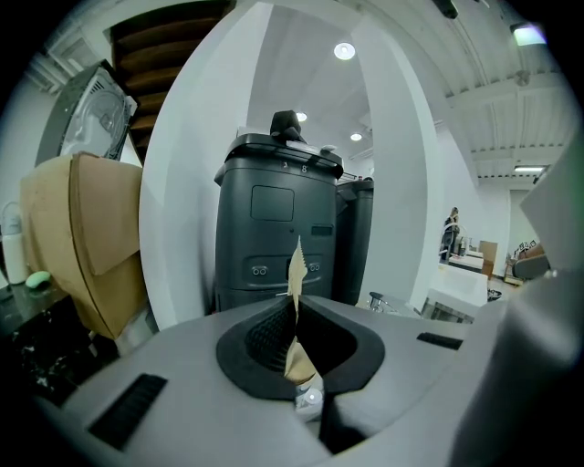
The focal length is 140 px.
[request] In this image, which is closer: the spot at pixel (203, 292) or the spot at pixel (234, 240)?
a: the spot at pixel (203, 292) b: the spot at pixel (234, 240)
[reply] b
[request] Quick one: depth of the spot at pixel (330, 129)?
a: 150.2 inches b: 104.3 inches c: 216.3 inches
[reply] c
[request] How far away from the viewer does the spot at pixel (326, 254) sit?
a: 9.6 inches b: 38.7 inches c: 15.2 inches d: 24.3 inches
[reply] d
[request] At what distance from the camera does the spot at pixel (402, 253) appear?
a: 16.6 inches b: 33.2 inches
[reply] a
[request] Does the spot at pixel (204, 189) or the spot at pixel (332, 129) sit farther from the camera?
a: the spot at pixel (204, 189) b: the spot at pixel (332, 129)
[reply] b
[request] How long would a straight line from the spot at pixel (330, 129) to the spot at pixel (203, 292) be?
a: 290.8 inches b: 190.4 inches c: 444.3 inches d: 124.6 inches
[reply] a
[request] distance from the spot at pixel (332, 129) to the spot at pixel (402, 253)?
a: 63.0 inches b: 596.9 inches c: 282.1 inches d: 133.3 inches
[reply] c
[request] In the actual world, the spot at pixel (204, 189) is how far from the spot at pixel (234, 240)?
a: 17.3 inches b: 30.8 inches
[reply] a
